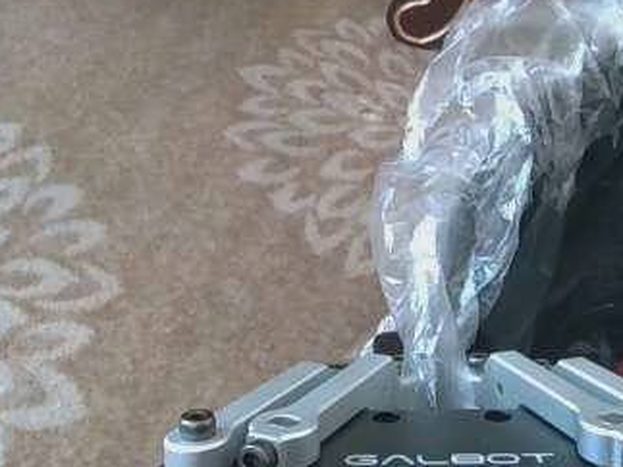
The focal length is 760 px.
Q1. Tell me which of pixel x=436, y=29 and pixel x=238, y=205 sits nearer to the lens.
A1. In the depth comparison of pixel x=436, y=29 and pixel x=238, y=205, the closer one is pixel x=238, y=205.

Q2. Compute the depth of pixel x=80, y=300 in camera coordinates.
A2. Looking through the camera, pixel x=80, y=300 is about 58.1 cm away.

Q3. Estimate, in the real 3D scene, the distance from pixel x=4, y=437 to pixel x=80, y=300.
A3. A string stretched from pixel x=4, y=437 to pixel x=80, y=300 would measure 11.0 cm.

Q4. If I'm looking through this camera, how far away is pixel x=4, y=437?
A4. The distance from the camera to pixel x=4, y=437 is 50.9 cm.

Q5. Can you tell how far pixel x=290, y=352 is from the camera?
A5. Along the camera's viewing axis, pixel x=290, y=352 is 57.5 cm out.

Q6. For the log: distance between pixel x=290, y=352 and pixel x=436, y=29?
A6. Pixel x=290, y=352 and pixel x=436, y=29 are 44.6 cm apart.

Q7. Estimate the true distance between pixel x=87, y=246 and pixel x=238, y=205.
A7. Pixel x=238, y=205 lies at a distance from pixel x=87, y=246 of about 12.7 cm.

